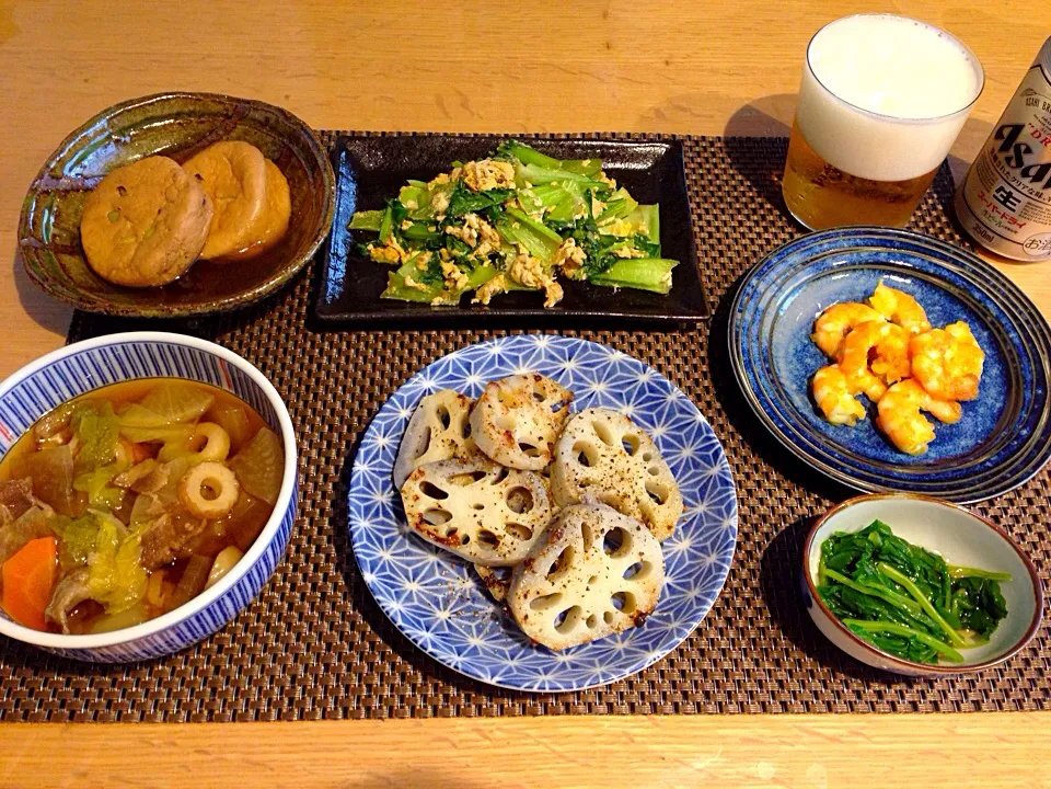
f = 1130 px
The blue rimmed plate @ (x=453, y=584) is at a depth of 476 mm.
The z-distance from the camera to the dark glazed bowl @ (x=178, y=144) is 582 mm.
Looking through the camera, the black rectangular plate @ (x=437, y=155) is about 622 mm away.
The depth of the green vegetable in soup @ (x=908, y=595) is 469 mm.
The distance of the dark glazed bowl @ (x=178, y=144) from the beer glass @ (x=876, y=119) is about 348 mm.
